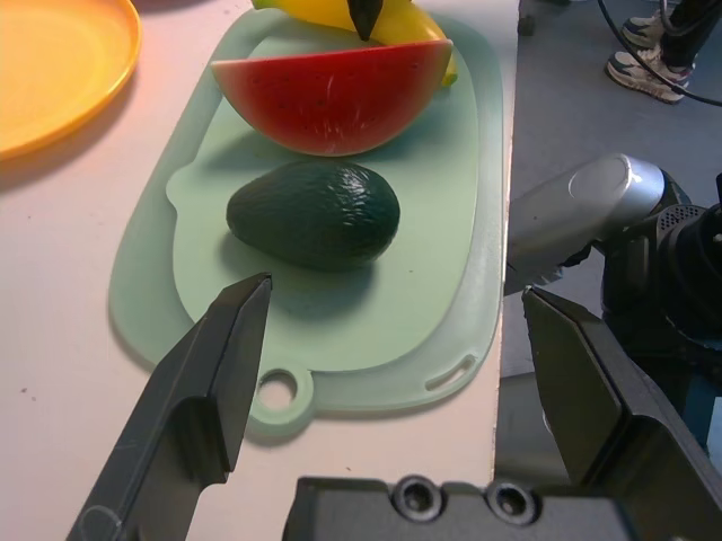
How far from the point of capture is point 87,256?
262mm

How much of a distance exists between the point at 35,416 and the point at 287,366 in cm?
12.6

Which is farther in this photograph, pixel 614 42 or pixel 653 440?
pixel 614 42

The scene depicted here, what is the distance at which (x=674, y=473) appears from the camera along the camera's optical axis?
0.236ft

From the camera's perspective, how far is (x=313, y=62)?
0.248 meters

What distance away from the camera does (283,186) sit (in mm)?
216

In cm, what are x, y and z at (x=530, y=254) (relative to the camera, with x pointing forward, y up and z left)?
(57.7, 2.5, -22.0)

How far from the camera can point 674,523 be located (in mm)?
72

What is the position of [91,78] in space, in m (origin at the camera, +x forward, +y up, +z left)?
(0.318, 0.140, 0.192)

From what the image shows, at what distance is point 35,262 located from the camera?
25.9 centimetres

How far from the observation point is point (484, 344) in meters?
0.246

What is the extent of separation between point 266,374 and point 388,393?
0.064 metres

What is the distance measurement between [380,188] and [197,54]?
8.72 inches

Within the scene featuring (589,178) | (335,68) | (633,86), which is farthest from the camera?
(633,86)

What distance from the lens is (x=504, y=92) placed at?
34.0cm

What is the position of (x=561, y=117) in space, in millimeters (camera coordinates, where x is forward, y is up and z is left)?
(1692, 595, -766)

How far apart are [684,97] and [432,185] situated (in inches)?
79.18

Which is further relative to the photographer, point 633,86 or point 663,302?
point 633,86

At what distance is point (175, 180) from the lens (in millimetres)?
285

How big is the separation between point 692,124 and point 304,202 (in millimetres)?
2020

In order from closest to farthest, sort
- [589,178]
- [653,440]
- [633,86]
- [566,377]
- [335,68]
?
[653,440], [566,377], [335,68], [589,178], [633,86]

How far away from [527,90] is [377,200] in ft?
5.960

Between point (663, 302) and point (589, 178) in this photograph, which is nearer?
point (663, 302)
